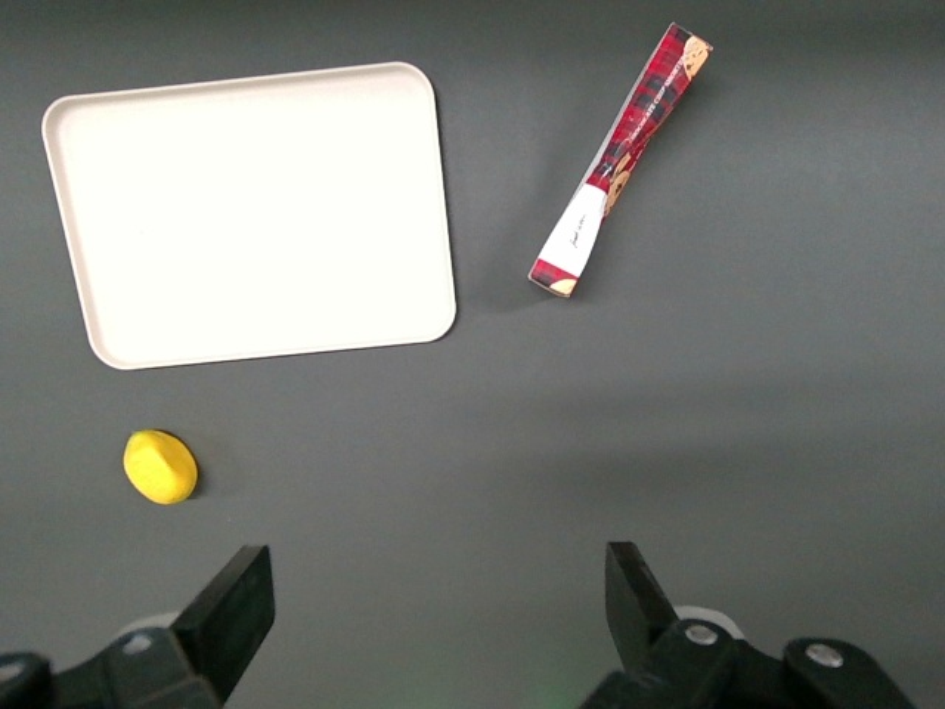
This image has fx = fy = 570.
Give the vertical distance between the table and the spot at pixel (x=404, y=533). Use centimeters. Relative to the table, the height of the spot at pixel (x=404, y=533) is 0.0 centimetres.
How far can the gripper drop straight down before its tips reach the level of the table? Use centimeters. The tool tip's height over the table is 43.7 centimetres.
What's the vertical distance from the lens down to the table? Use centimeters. The camera is 58.8 centimetres above the table.
